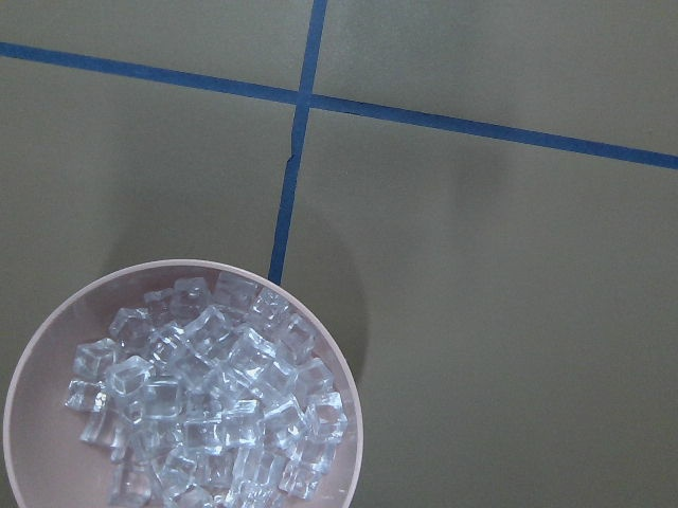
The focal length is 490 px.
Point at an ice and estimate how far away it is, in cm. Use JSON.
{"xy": [95, 357], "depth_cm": 31.6}
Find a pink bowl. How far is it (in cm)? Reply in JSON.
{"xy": [57, 471], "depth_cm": 30.1}
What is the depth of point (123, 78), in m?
0.36
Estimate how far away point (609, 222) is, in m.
0.37
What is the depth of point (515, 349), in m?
0.37
